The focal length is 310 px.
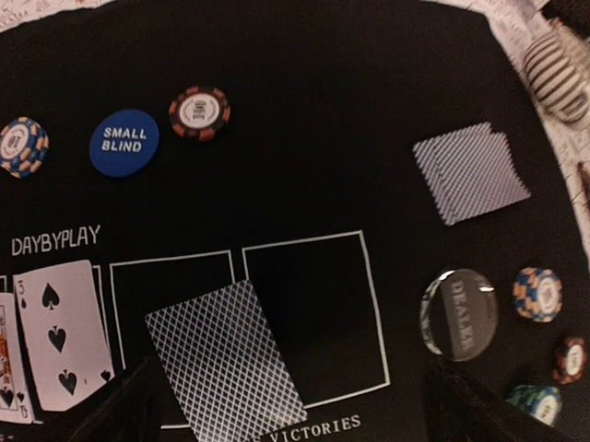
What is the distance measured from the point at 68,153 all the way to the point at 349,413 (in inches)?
9.39

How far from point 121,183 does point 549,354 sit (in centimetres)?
34.3

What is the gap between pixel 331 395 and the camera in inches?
6.12

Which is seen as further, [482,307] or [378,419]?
[482,307]

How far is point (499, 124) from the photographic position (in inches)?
9.19

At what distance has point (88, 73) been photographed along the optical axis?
0.187 meters

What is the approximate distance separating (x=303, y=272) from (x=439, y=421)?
10.9 centimetres

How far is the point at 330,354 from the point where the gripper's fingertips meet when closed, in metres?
0.076

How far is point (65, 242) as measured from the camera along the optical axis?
15.5cm

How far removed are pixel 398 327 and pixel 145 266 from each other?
15.0cm

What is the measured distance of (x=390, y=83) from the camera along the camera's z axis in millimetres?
222

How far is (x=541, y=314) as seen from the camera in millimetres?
173

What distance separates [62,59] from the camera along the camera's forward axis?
18.7 centimetres

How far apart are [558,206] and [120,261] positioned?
355 millimetres

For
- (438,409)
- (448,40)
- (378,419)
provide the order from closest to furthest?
1. (438,409)
2. (378,419)
3. (448,40)

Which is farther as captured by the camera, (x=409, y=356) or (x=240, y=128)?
(x=240, y=128)

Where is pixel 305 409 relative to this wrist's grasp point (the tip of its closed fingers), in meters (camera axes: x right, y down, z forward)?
(0.007, 0.055, 0.058)

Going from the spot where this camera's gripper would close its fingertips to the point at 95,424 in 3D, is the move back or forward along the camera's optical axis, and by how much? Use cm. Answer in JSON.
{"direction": "back", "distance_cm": 4.1}

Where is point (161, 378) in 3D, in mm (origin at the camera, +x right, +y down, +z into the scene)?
(-69, 86, 142)

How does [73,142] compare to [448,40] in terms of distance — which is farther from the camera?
[448,40]

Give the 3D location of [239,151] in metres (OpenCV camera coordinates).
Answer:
(-0.032, -0.040, 0.187)

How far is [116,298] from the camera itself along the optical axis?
15.2 cm

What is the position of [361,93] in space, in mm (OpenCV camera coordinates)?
(51, -90, 214)

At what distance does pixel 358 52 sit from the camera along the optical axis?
22.6 centimetres

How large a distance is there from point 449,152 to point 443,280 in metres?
0.095

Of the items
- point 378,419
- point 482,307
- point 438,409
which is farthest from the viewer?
point 482,307

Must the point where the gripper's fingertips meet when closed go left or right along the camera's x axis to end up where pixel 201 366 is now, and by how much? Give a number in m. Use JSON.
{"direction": "left", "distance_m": 0.049}
